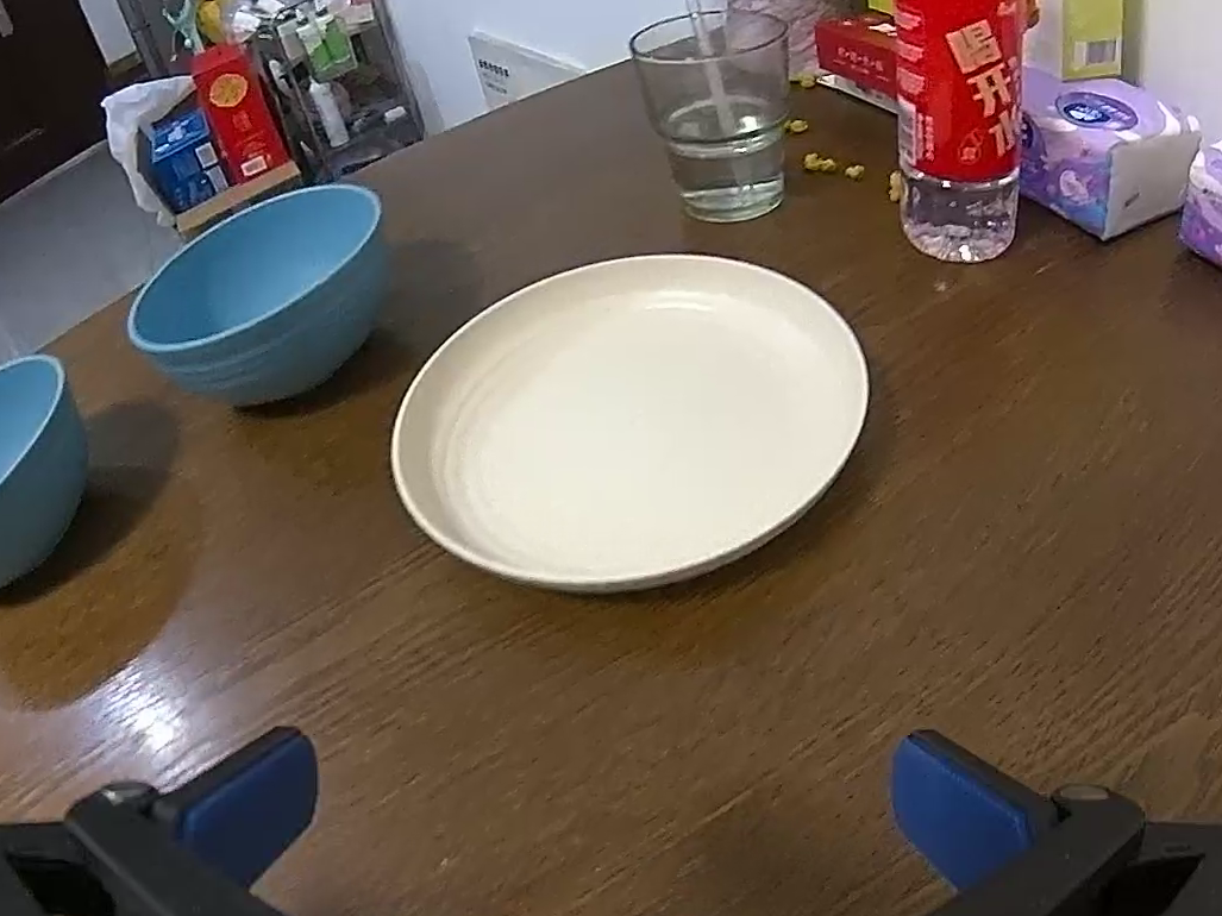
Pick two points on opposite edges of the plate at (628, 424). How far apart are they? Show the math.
True size: about 19.7 cm
Opposite edges: (397, 482), (864, 365)
Size in the image = sqrt((864 - 397)^2 + (482 - 365)^2) = 481 px
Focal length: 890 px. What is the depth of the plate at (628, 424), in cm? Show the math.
Distance from the camera = focal length * true size / size in the image = 890 * 19.7 / 481 = 36.5 cm
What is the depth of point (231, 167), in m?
1.709
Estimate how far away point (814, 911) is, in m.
0.237
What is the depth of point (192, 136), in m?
1.684
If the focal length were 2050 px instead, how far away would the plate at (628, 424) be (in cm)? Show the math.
Distance from the camera = focal length * true size / size in the image = 2050 * 19.7 / 481 = 84.0 cm
